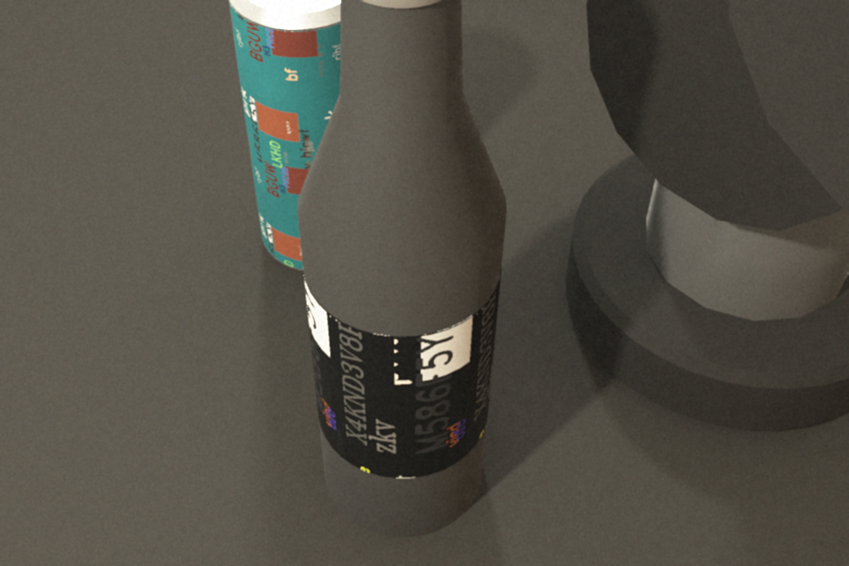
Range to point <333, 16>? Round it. About 39cm.
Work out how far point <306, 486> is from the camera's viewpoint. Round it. Roughly 41cm.
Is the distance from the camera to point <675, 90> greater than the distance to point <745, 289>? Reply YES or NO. NO.
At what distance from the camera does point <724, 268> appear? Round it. Its depth is about 41cm.
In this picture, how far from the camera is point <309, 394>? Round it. 44cm.
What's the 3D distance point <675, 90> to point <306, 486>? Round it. About 20cm.
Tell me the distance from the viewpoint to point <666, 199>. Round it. Approximately 42cm.
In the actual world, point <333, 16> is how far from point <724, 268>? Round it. roughly 17cm
